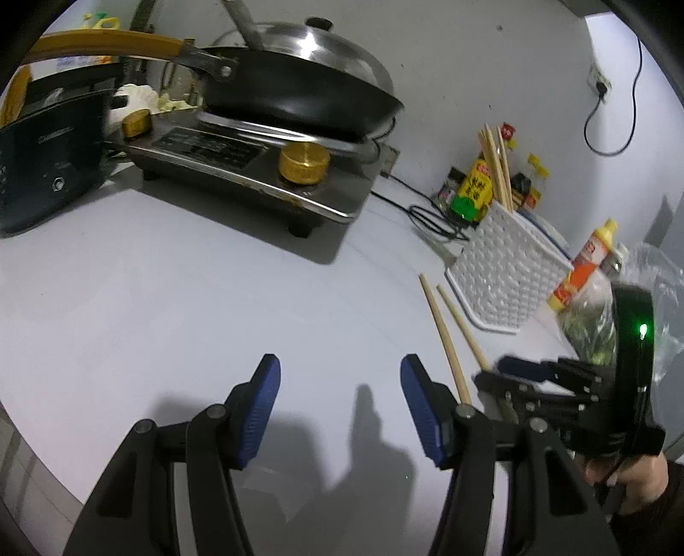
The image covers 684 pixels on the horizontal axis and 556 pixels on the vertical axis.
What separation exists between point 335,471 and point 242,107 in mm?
333

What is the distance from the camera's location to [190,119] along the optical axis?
0.24m

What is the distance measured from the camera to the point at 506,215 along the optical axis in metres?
0.23

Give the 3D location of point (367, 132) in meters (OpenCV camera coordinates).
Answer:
(0.039, -0.217, 0.309)

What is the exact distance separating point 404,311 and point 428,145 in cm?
50.5

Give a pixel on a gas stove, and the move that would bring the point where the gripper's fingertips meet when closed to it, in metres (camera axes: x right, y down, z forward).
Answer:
[256,163], offset (-0.071, -0.146, 0.069)

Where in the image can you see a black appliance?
(47,171)

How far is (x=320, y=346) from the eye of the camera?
0.579ft

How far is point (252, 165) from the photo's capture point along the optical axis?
197 millimetres

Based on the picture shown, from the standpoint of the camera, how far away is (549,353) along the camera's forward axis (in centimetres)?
28.5

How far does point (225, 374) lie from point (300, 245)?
0.15 m

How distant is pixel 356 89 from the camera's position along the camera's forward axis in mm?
213

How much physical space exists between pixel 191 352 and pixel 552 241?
0.55 meters

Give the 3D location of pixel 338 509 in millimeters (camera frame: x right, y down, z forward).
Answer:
(0, 112, 100)

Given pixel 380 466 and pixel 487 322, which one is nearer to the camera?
pixel 380 466

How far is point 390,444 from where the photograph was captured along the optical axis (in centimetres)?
13.8

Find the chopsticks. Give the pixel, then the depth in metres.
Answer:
(444, 334), 0.224 metres

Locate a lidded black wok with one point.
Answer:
[299,90]

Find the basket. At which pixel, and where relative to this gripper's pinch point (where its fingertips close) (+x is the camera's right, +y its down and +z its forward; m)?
(504, 265), offset (0.168, -0.061, 0.096)

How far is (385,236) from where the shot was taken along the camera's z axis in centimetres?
33.6

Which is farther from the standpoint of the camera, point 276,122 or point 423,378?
point 276,122

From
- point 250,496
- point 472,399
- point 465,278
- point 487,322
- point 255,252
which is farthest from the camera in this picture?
point 465,278
